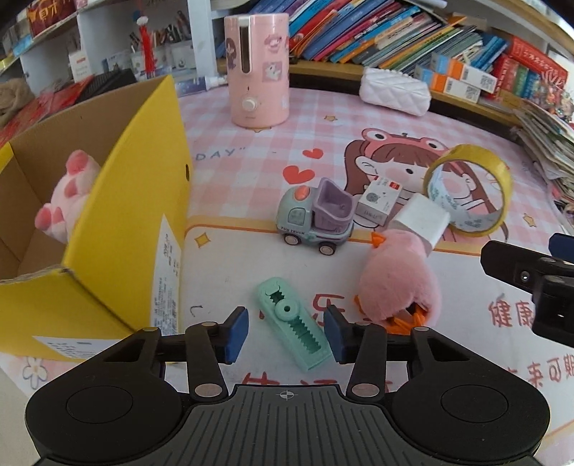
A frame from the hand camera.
Query: Depth estimate for the surface at x=456, y=256, please.
a) 11.0 centimetres b) 21.7 centimetres
Result: b)
Query: closer one? the surface at x=278, y=242 / the surface at x=386, y=29
a) the surface at x=386, y=29 b) the surface at x=278, y=242
Result: b)
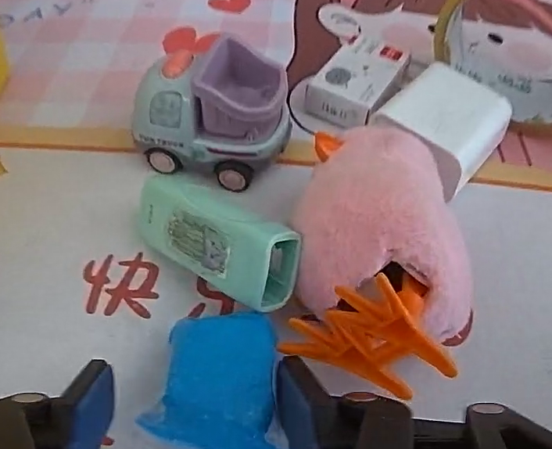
Query: Depth estimate for the surface at x=231, y=174, please.
a) 14.4 centimetres b) 22.1 centimetres
Result: b)
Query: closer one? the surface at x=84, y=2 / the surface at x=202, y=443
a) the surface at x=202, y=443 b) the surface at x=84, y=2
Result: a)
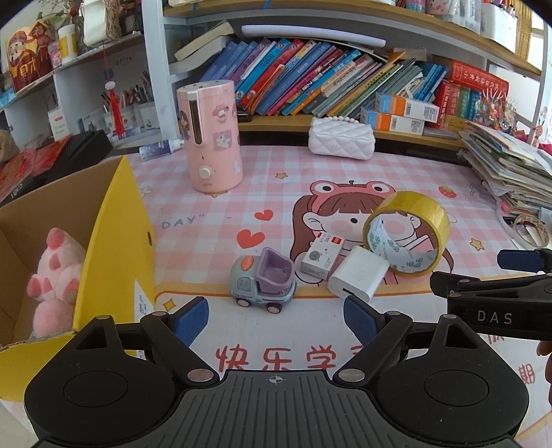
Query: Depth estimate for the surface at x=123, y=252, please.
a) 18.8 centimetres b) 12.6 centimetres c) 8.4 centimetres
Result: a)
Query: closer one? the surface at x=305, y=261 / the surface at x=200, y=60
a) the surface at x=305, y=261 b) the surface at x=200, y=60
Result: a)
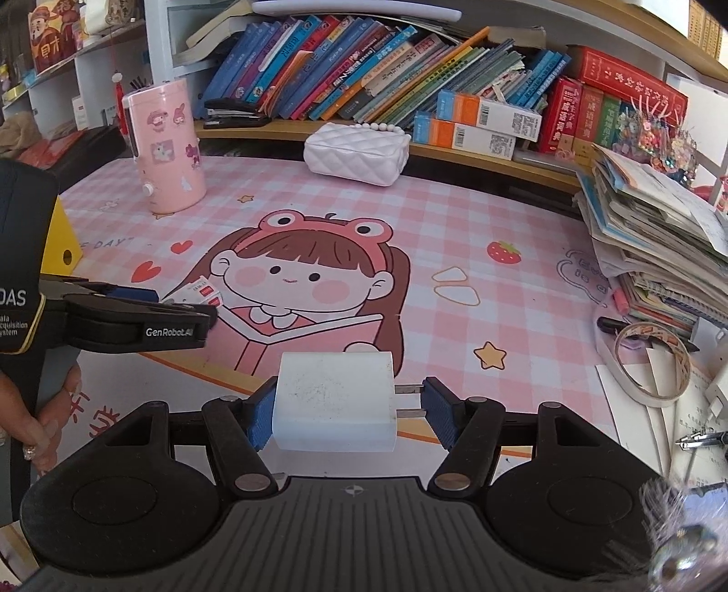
Query: Depth estimate for the surface at x=413, y=137, please.
a) 44.1 centimetres b) 72.8 centimetres
Result: a)
Query: closer one? the surface at x=160, y=355 / the surface at x=334, y=387
a) the surface at x=160, y=355 b) the surface at x=334, y=387
Result: b)
